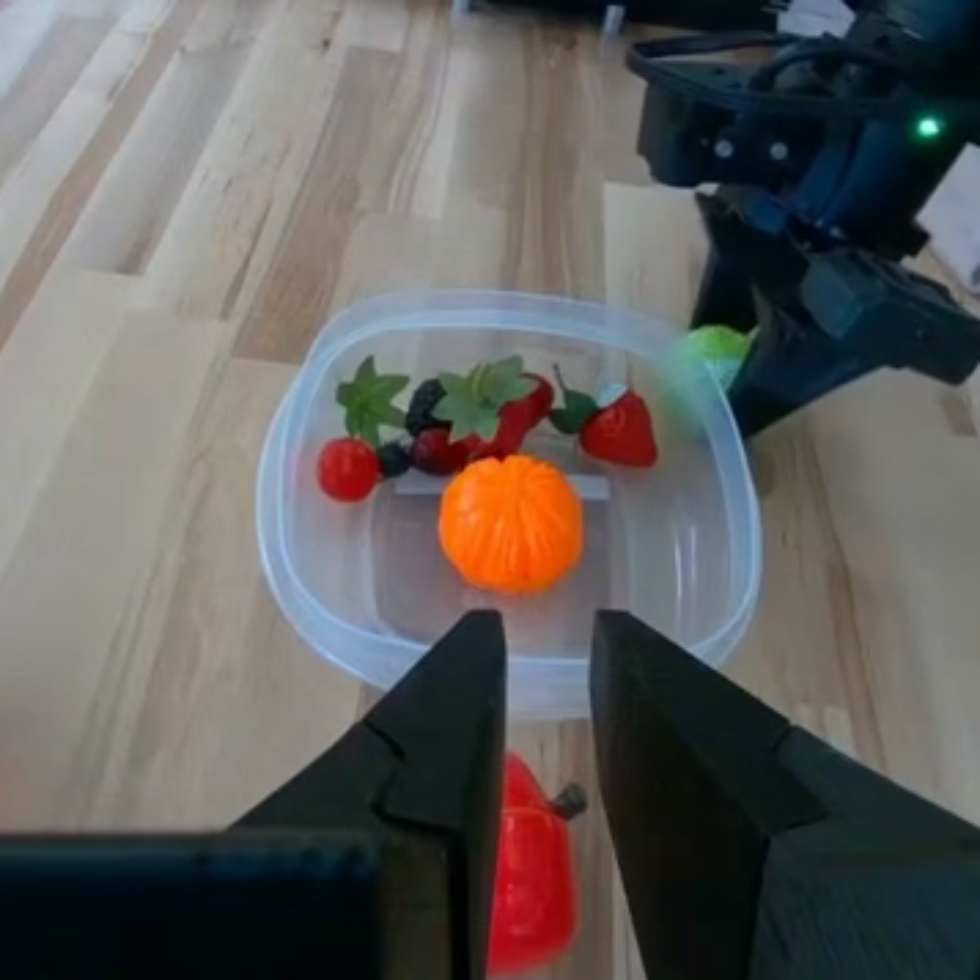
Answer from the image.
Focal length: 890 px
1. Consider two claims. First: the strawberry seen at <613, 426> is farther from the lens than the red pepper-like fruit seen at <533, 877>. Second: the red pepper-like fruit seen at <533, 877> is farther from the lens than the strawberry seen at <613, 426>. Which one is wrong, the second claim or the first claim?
The second claim
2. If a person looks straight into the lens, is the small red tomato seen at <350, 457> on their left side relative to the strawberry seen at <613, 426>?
No
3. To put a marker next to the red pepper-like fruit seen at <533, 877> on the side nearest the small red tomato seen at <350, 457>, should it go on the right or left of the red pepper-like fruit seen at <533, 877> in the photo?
Left
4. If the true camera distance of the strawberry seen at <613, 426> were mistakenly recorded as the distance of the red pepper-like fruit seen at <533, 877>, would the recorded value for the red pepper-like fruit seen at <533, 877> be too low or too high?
Too high
